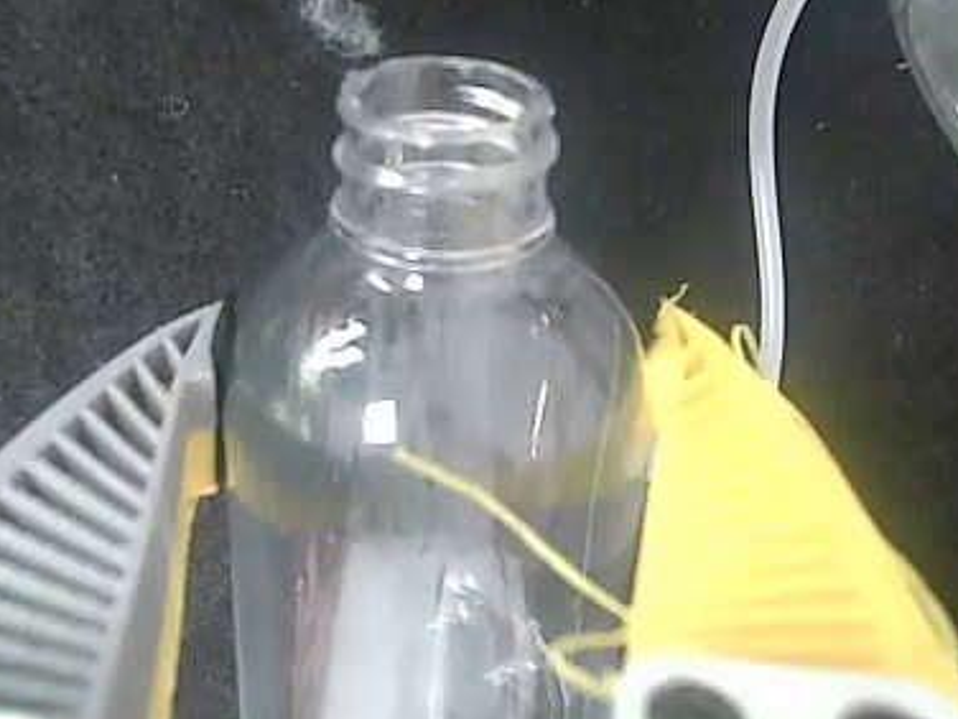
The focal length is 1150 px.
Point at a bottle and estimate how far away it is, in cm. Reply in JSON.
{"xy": [436, 325], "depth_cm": 12.0}
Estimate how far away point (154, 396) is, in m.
0.12
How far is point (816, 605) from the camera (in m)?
0.09
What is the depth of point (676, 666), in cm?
8.0
